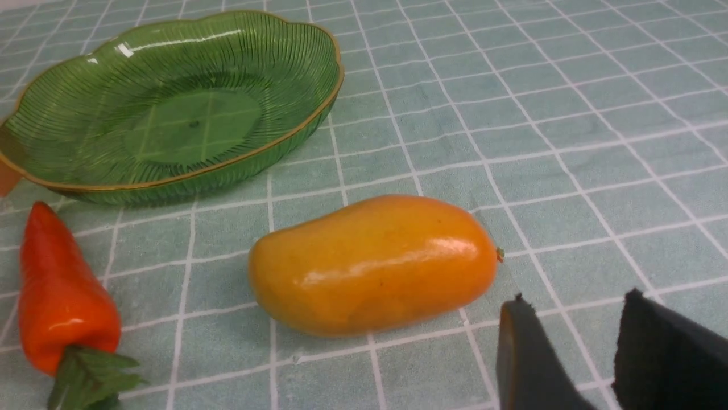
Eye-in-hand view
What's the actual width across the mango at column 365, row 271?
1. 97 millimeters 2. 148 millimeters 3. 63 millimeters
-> 3.
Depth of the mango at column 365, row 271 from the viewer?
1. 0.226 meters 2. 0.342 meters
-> 1.
